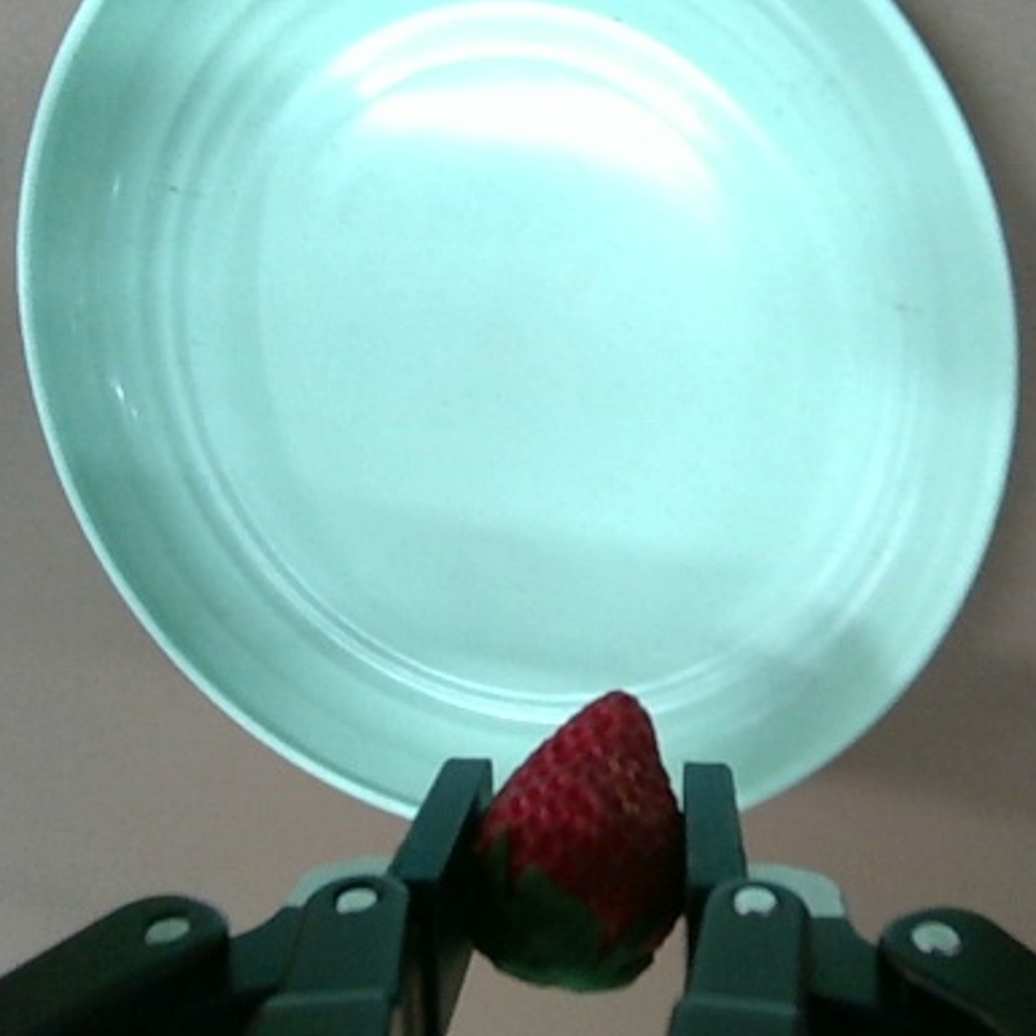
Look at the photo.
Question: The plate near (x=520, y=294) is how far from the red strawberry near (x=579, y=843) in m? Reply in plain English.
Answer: It's about 0.116 m.

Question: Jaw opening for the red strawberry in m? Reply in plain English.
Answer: About 0.032 m across.

